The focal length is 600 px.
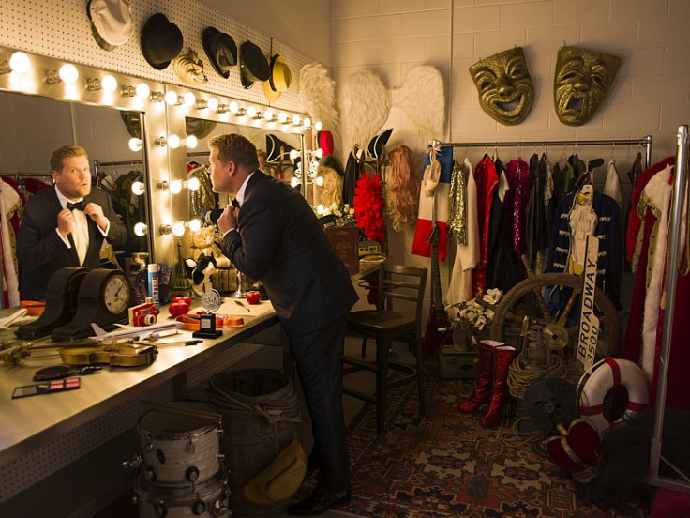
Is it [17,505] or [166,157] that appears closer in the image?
[17,505]

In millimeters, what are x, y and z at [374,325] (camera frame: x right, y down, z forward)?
(172, 384, 3506)

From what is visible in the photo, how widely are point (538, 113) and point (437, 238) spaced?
1.22m

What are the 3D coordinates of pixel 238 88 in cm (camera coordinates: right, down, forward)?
(-66, -105, 373)

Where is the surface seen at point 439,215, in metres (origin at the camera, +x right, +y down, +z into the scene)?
(0.72, -0.33, 4.63)

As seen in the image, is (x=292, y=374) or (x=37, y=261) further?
(x=292, y=374)

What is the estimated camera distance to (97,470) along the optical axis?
2664 millimetres

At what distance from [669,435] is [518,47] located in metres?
2.96

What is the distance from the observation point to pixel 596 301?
12.3ft

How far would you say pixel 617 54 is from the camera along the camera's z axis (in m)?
4.34

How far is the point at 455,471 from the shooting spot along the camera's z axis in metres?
3.09

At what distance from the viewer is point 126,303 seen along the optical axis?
8.59ft

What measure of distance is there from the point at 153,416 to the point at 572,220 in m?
2.96

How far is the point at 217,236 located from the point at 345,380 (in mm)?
1622

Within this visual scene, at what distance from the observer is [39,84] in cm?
234

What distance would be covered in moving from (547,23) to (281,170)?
2.26 m

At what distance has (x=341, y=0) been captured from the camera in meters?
5.07

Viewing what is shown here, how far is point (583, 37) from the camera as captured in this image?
4410 millimetres

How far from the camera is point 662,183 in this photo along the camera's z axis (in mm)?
3424

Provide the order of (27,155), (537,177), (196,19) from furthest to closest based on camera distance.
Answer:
(537,177)
(196,19)
(27,155)

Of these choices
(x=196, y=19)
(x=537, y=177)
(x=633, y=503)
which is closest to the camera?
(x=633, y=503)

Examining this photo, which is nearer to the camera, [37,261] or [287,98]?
[37,261]

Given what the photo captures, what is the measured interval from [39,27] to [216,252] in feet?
4.53
